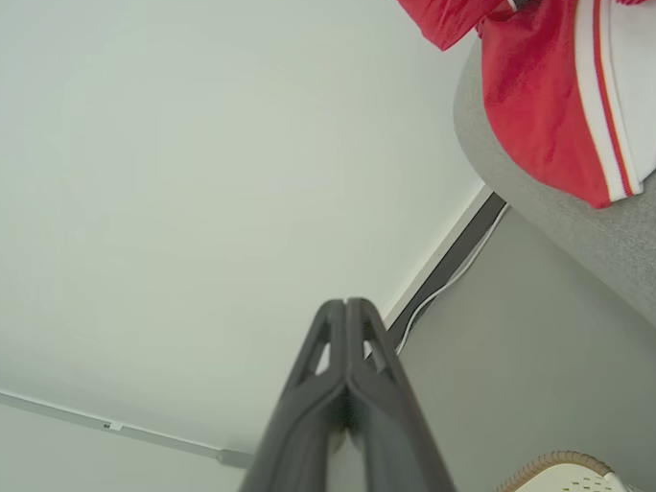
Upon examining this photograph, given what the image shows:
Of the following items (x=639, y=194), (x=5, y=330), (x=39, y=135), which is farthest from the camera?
(x=5, y=330)

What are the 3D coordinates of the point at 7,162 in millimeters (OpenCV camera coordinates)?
(-496, -129, 731)

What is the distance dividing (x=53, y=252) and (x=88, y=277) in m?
0.073

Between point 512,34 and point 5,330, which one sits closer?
point 512,34

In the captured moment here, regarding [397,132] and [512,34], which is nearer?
[512,34]

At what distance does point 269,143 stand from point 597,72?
23.59 inches

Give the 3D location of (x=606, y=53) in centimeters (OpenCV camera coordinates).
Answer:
(13.6, -9.4, 23.1)

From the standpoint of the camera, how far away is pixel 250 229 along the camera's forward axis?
864 mm

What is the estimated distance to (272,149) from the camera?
789 millimetres

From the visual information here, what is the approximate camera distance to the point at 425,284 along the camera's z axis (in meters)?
0.902

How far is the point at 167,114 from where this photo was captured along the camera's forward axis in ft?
2.416

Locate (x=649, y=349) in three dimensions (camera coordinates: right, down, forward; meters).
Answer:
(0.352, 0.113, 0.499)

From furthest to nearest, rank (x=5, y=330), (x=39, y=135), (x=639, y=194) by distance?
(x=5, y=330)
(x=39, y=135)
(x=639, y=194)

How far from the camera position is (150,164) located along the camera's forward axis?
0.773m

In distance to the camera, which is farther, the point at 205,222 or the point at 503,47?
the point at 205,222

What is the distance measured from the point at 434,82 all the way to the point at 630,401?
1.749 feet

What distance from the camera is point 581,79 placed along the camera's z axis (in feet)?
0.791

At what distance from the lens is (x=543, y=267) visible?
0.671 meters

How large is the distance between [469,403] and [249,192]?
497mm

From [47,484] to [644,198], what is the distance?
99.2 cm

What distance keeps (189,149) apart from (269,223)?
0.190 m

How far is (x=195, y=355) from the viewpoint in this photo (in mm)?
995

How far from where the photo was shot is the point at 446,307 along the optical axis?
82.2 cm
